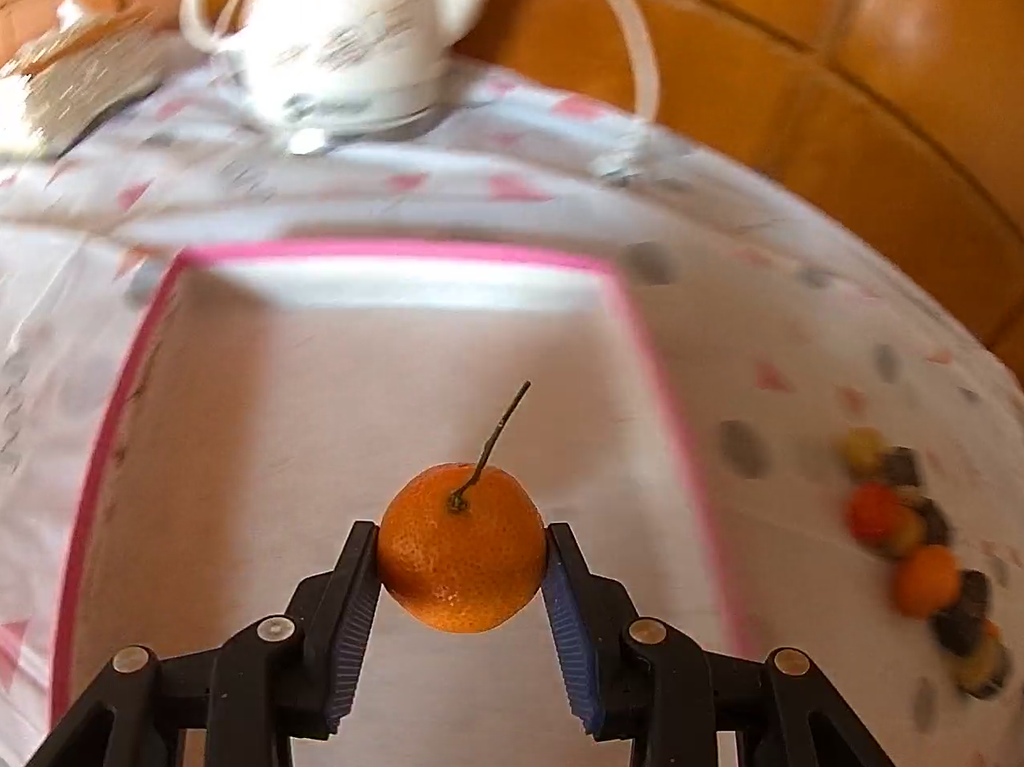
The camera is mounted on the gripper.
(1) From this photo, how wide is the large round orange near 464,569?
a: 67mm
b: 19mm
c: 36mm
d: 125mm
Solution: c
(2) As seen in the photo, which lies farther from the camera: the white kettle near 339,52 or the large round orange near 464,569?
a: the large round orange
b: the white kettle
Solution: b
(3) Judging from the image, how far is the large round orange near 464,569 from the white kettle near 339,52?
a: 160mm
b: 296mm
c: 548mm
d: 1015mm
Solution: b
